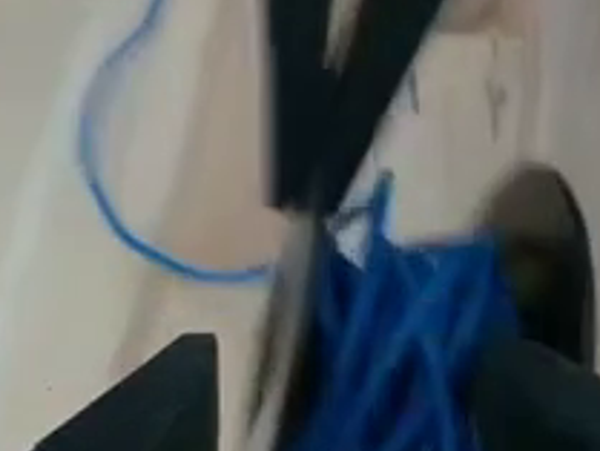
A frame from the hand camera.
Input: Straight-line distance, the surface at (170, 110) to the surface at (455, 130)? Roughly is fine. Tell me briefly.
Output: Best guess: 87 mm.
Input: What is the depth value of the surface at (538, 56)? Roughly is fine. Answer in a sentence.
Output: That's 267 mm.
Input: Give the depth of the surface at (486, 314) relative to the camera. Roughly is fine. Tell me briefly.
Output: Approximately 134 mm.
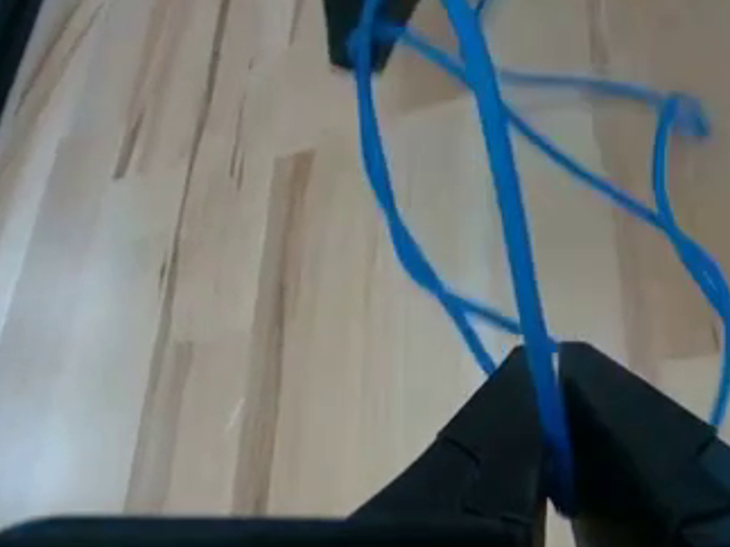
Input: Straight-line distance, the surface at (322, 175) to the surface at (172, 91)? Roughly is fine. Tell me briefly.
Output: Best guess: 111 mm.
Input: What is the depth value of the surface at (457, 317)? Roughly is fine. Answer in a sentence.
Output: That's 218 mm.
Input: Give the depth of the surface at (466, 152) relative to the camera. Roughly is fine. Tell me briefly.
Output: Approximately 243 mm.
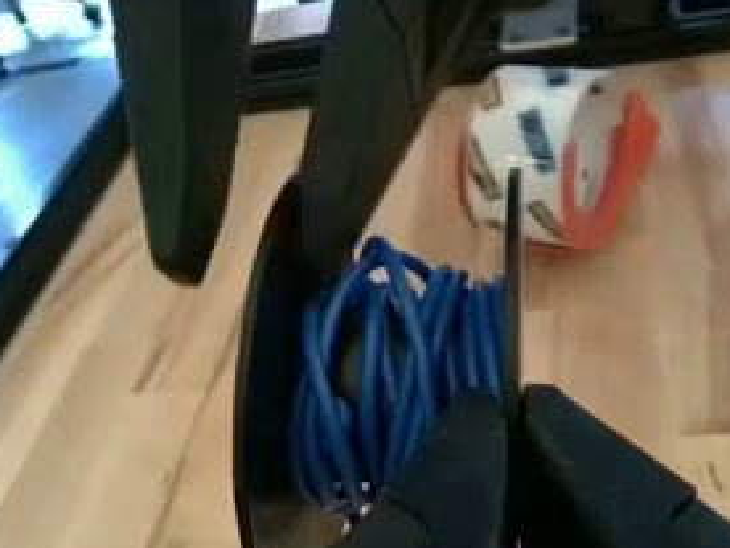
Input: Straight-line distance, the surface at (575, 300) to the surface at (78, 14)? Roughly is fine. Tell me briefly.
Output: Best guess: 3314 mm.
Input: What is the depth value of the surface at (78, 14)? Roughly is fine. Answer in a sentence.
Output: That's 3335 mm.
Input: Give the depth of the surface at (540, 234) relative to the camera. Roughly is fine. Tell me briefly.
Output: Approximately 403 mm.
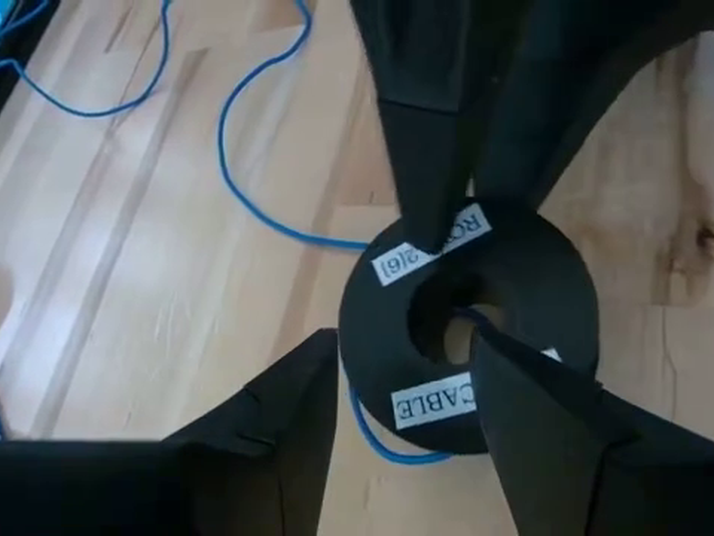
Input: Straight-line distance, the surface at (30, 174) to the surface at (5, 182)? Roughly is fine. Tell me briefly.
Output: Best guess: 27 mm.
Input: What is the depth value of the surface at (327, 512)? Roughly is fine. Answer in a sentence.
Output: That's 152 mm.
Input: Give the depth of the surface at (308, 295) relative to the camera. Roughly is fine. Tell me briefly.
Output: Approximately 188 mm.
